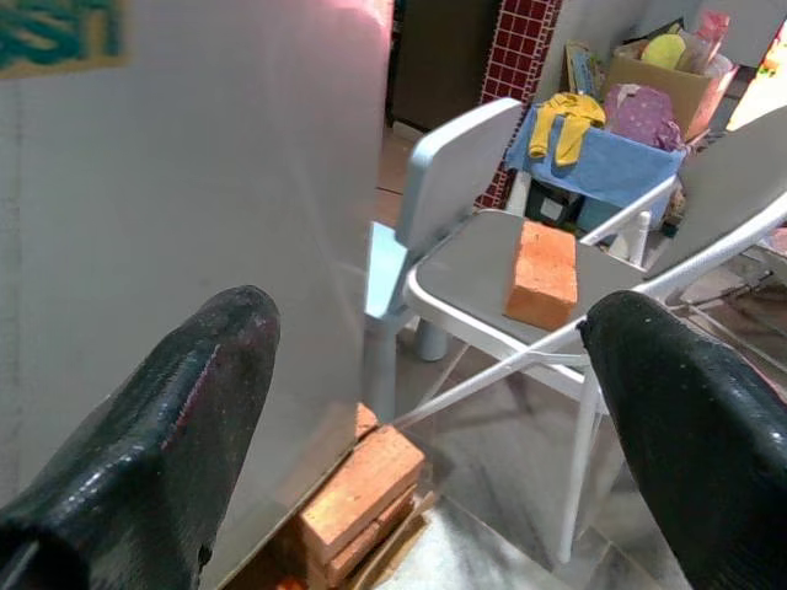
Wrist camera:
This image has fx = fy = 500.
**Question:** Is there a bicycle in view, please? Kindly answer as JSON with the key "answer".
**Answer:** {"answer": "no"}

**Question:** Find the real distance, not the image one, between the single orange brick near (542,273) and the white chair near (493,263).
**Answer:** 11.0 cm

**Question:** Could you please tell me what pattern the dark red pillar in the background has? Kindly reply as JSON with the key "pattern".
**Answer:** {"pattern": "grid of small square tiles"}

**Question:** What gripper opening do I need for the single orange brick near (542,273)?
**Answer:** 10.3 cm

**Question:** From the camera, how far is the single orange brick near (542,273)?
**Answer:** 76.0 cm

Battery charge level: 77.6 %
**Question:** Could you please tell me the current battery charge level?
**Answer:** 77.6 %

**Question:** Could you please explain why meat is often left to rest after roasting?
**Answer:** Resting lets the juices settle back through the meat so it stays moist when carved.

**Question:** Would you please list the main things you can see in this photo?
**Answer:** Chairs, bricks, cardboard box, cloths, black gripper fingers

